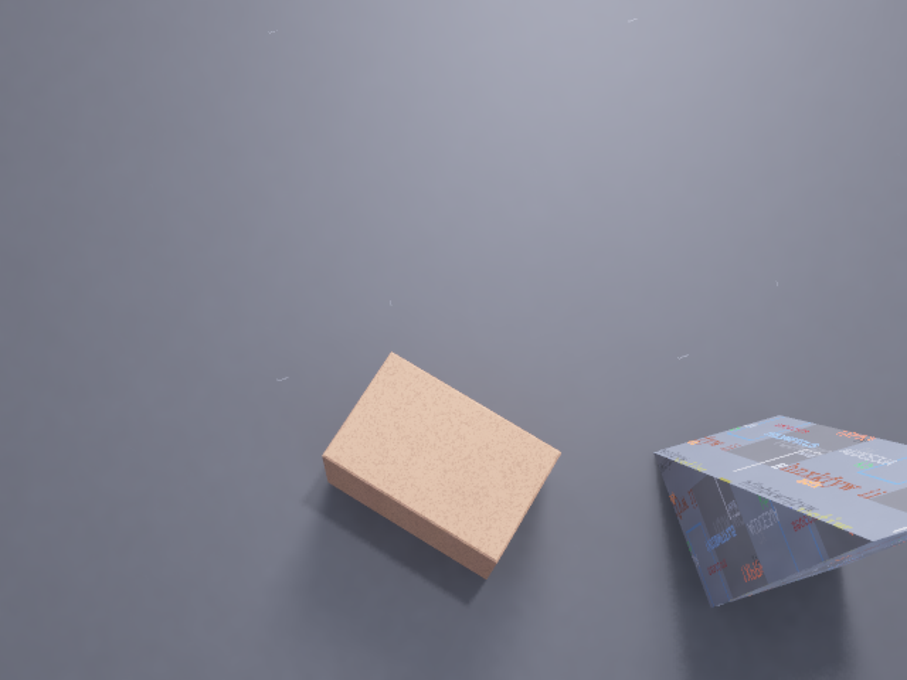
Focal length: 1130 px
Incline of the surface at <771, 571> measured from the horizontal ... 90 degrees
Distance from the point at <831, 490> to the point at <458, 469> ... 14.4 centimetres
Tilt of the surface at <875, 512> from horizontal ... 67 degrees
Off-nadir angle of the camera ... 20 degrees
